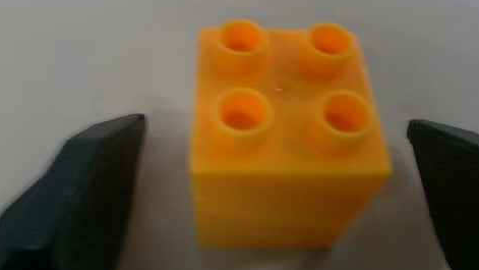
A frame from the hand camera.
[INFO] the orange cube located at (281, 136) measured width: 34 millimeters
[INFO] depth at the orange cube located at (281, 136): 73 millimeters
